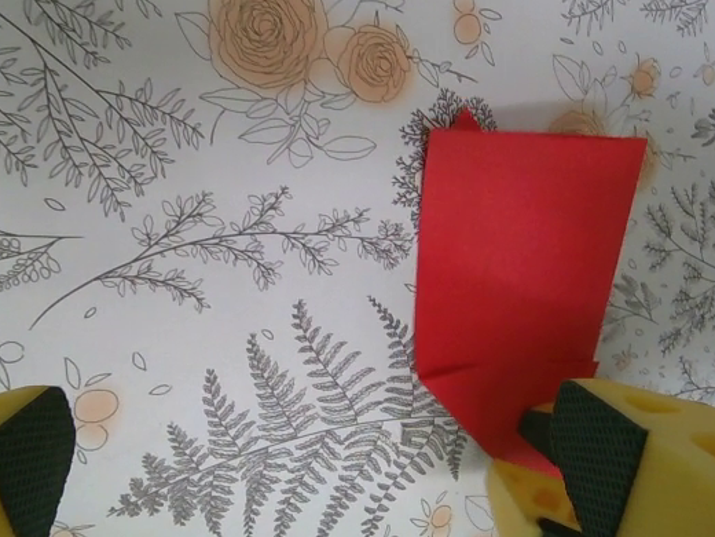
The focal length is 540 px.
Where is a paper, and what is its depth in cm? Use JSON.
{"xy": [521, 271], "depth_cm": 22.4}
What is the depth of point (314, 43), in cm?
17.8
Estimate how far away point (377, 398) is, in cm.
20.6
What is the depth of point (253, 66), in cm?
17.1
